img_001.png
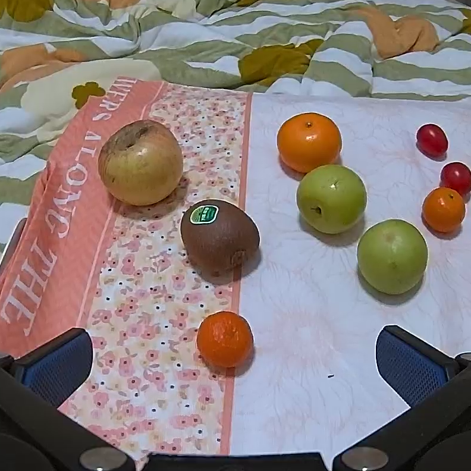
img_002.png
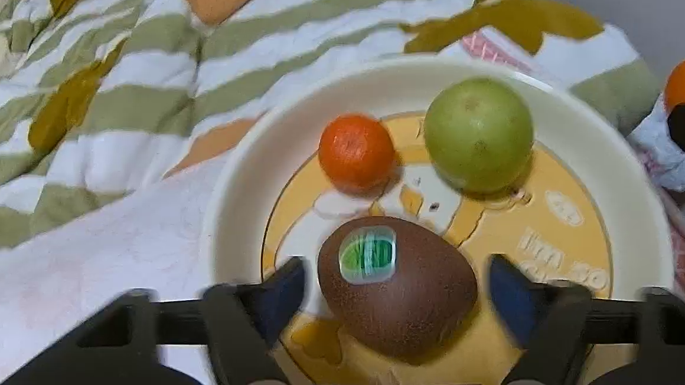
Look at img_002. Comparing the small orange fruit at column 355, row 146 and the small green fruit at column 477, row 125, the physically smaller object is the small orange fruit.
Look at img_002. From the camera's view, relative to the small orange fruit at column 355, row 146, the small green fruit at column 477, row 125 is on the right.
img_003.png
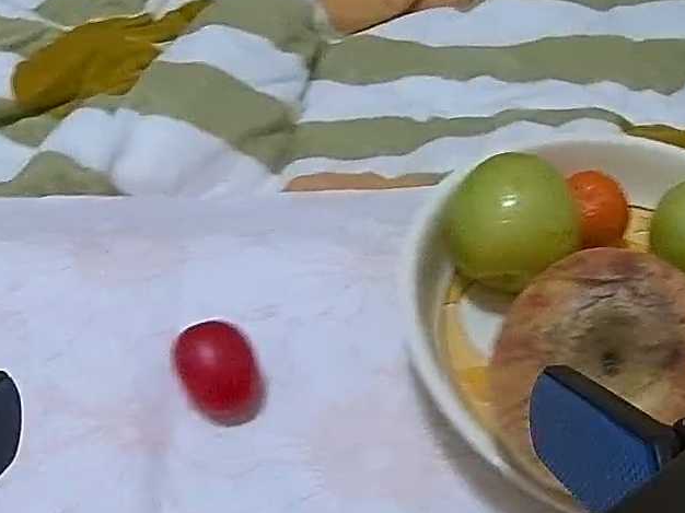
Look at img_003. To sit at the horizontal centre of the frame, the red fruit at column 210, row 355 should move right.
